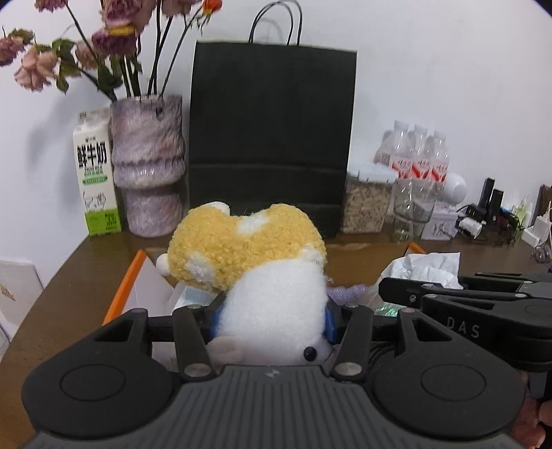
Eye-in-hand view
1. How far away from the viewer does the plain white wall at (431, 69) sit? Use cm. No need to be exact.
Depth: 43 centimetres.
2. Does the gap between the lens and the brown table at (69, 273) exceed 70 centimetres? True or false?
False
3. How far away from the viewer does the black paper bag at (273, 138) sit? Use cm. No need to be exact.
Maybe 38 centimetres.
